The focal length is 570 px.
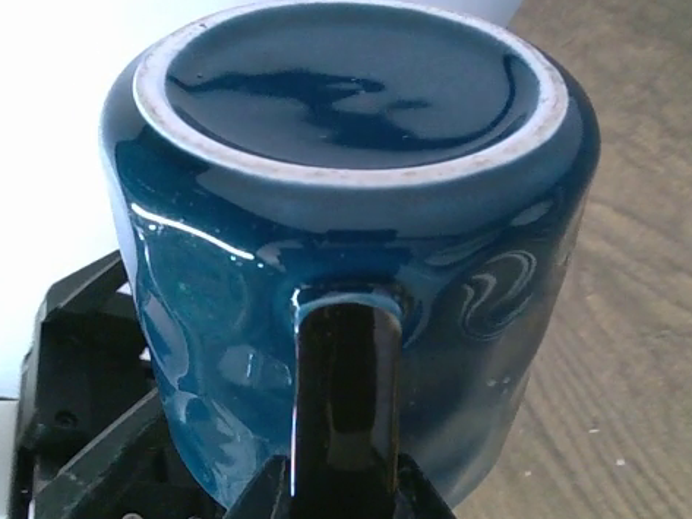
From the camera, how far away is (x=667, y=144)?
15.09 inches

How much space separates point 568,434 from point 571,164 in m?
0.347

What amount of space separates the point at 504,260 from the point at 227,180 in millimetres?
41

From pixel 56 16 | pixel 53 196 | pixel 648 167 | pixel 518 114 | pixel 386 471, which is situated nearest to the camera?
pixel 386 471

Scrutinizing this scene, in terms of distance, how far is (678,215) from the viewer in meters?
0.363

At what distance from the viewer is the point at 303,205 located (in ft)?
0.248

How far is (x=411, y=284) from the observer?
3.12 inches

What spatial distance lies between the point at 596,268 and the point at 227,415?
0.361 metres

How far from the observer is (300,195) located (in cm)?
7.6

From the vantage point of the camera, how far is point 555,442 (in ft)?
1.292

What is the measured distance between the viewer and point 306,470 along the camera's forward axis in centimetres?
7.2

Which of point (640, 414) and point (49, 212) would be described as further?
point (49, 212)

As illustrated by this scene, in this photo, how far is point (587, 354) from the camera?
15.42 inches

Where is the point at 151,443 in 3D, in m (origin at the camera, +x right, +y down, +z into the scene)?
(-0.055, 0.052, 0.156)

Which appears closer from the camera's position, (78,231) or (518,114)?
(518,114)

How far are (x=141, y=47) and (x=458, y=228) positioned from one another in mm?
566

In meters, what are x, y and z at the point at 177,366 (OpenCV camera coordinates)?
(-0.031, 0.020, 0.103)

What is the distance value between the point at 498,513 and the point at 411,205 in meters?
0.408

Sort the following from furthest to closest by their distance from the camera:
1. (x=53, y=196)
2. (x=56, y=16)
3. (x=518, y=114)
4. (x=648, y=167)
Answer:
(x=53, y=196) → (x=56, y=16) → (x=648, y=167) → (x=518, y=114)

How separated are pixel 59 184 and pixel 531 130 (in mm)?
633

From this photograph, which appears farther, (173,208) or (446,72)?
(446,72)

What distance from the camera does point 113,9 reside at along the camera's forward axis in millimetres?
534

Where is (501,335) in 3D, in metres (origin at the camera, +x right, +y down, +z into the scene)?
(0.025, 0.013, 0.094)
